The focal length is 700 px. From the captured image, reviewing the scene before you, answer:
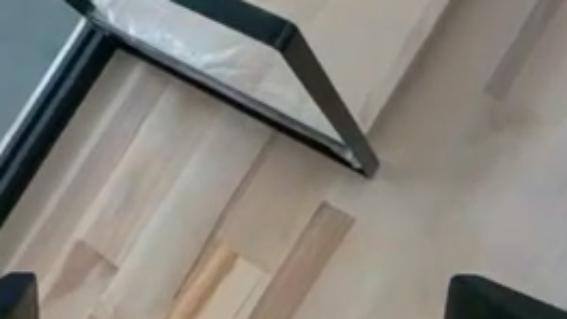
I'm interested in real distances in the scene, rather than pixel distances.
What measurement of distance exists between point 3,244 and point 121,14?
17.7 centimetres

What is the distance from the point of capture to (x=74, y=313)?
0.429 m

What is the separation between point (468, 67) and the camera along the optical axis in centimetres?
41.2

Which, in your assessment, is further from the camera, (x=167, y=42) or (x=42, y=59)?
(x=42, y=59)

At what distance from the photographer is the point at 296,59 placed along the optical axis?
0.841ft

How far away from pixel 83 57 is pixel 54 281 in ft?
0.502

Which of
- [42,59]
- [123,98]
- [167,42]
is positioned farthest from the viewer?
[42,59]

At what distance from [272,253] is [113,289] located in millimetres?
105

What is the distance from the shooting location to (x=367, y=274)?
1.283ft

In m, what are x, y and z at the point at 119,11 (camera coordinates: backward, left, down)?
(-0.430, 0.103, -0.092)

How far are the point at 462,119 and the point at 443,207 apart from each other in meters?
0.051

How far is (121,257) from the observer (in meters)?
0.431

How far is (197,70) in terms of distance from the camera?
0.405 meters

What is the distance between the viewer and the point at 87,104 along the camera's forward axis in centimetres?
47.1

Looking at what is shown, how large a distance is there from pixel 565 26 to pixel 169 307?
0.272 metres

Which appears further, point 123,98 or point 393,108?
point 123,98

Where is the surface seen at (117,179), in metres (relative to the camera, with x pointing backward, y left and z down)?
(-0.448, 0.110, 0.013)

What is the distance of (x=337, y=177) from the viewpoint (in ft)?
1.350

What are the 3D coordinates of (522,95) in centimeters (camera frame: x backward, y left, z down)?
(-39.9, -12.6, -3.4)

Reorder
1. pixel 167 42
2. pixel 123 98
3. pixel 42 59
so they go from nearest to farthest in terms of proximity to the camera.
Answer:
pixel 167 42, pixel 123 98, pixel 42 59

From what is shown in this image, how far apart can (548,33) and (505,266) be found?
0.429 ft

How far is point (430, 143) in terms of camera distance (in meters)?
0.404
